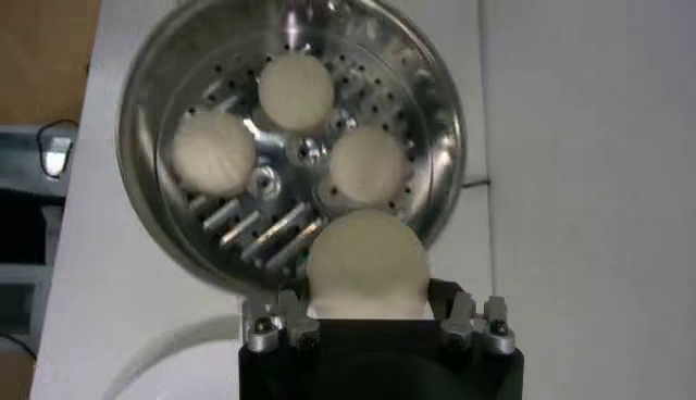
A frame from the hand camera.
the steamer near 141,120 z-depth (millimetres): 305
point 364,194 z-depth (millimetres): 342
real distance the steamer near 141,120 to point 364,194 (millimetres): 207
camera-to-point 644,79 distance (millimetres): 322
closer to camera (point 104,111 vs point 215,85): point 215,85
point 128,279 to point 104,111 dist (millimetres): 234
farther object (point 128,279 | point 326,189): point 128,279
